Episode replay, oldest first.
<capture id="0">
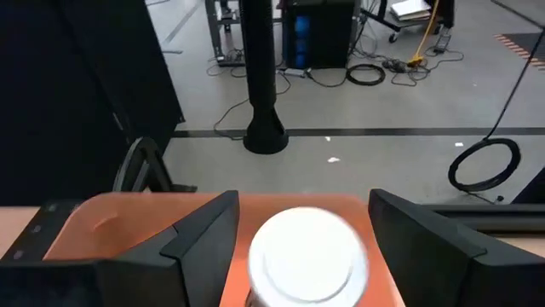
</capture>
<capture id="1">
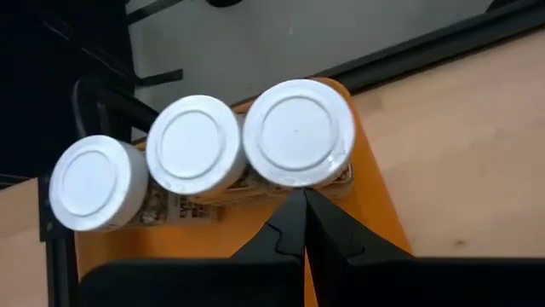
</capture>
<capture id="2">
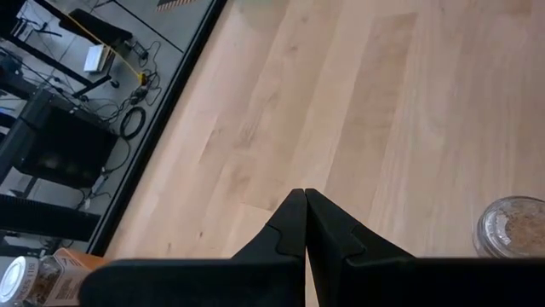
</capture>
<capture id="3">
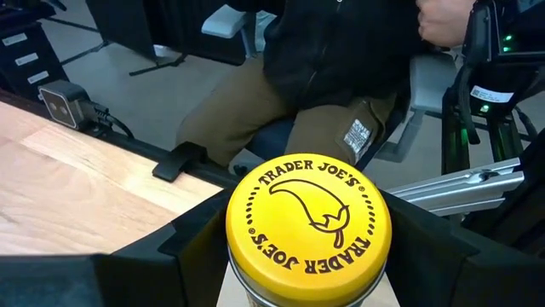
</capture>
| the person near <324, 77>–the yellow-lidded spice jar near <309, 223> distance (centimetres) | 71 |
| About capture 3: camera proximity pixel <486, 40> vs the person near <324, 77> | pixel <486, 40> |
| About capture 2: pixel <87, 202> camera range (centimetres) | 212 |
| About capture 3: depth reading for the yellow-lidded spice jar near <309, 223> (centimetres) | 8 |
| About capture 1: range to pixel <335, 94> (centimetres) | 11 |
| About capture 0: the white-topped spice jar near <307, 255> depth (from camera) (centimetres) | 10 |
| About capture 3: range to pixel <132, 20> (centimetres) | 209 |
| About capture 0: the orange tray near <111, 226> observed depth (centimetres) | 18 |
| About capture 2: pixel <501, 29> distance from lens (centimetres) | 25 |
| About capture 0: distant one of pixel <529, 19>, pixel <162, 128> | pixel <529, 19> |
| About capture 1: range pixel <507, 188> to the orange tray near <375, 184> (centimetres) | 9 |
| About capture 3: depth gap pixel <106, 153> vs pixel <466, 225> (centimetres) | 12 |
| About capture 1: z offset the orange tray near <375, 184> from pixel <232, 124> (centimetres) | 7 |
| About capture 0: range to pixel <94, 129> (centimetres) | 98 |
